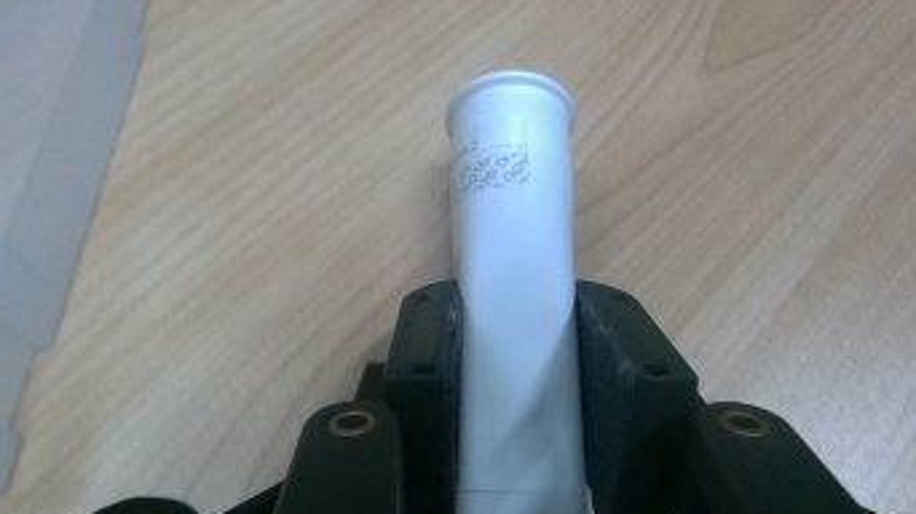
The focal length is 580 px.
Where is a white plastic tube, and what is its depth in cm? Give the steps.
Pixel: (520, 488)
Edges: (465, 327), (575, 325)
Span in pixels = √((575 − 465)² + (327 − 325)²) = 110 px
Real span ≈ 1.7 cm
Distance from the camera = focal length × real span ÷ span in pixels = 580 × 1.7 ÷ 110 = 9.0 cm
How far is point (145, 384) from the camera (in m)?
0.114
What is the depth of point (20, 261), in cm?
10.6
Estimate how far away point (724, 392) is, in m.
0.112
